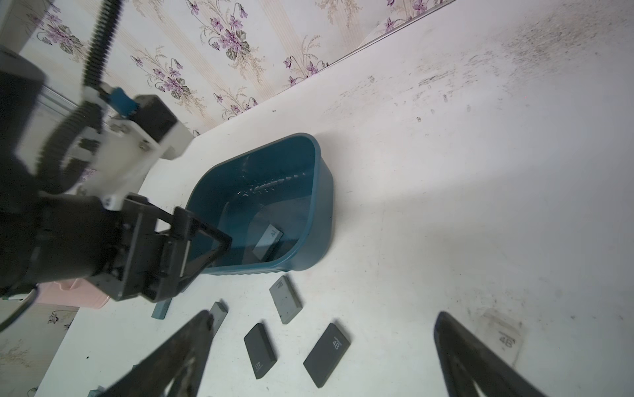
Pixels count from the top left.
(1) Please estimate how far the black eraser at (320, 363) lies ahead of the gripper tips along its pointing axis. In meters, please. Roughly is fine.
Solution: 0.06 m
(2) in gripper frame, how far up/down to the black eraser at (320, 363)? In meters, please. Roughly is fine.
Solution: 0.14 m down
